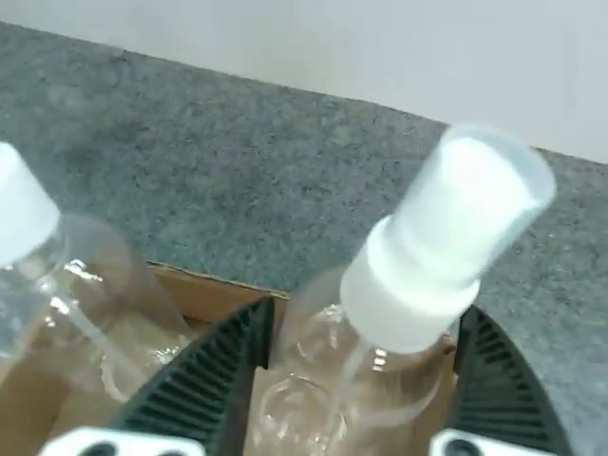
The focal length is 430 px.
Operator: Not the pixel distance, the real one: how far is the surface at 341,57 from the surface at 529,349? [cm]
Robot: Approximately 17.6 cm
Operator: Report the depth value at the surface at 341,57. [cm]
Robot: Approximately 24.0 cm
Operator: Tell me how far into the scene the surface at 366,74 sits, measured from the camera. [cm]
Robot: Approximately 24.4 cm
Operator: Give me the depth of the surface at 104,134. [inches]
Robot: Approximately 9.5 in
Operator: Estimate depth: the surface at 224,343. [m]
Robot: Approximately 0.100 m
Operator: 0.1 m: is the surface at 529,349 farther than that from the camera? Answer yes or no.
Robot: Yes
